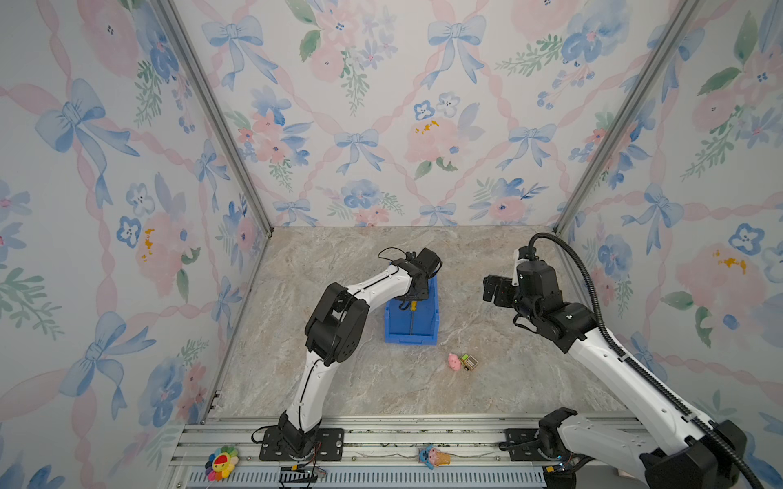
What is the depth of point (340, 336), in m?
0.553
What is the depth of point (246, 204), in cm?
110.8
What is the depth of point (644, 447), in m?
0.493
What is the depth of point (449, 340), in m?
0.935
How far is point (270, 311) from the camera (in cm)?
99.5
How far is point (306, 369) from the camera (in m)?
0.606
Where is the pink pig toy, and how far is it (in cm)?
(453, 361), 86.1 cm
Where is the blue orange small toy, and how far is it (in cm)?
(435, 457), 71.3 cm
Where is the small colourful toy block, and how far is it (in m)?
(468, 363), 0.852 m
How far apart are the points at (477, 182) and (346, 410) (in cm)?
85.7
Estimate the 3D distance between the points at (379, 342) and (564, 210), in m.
0.871
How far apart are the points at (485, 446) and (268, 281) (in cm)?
83.8
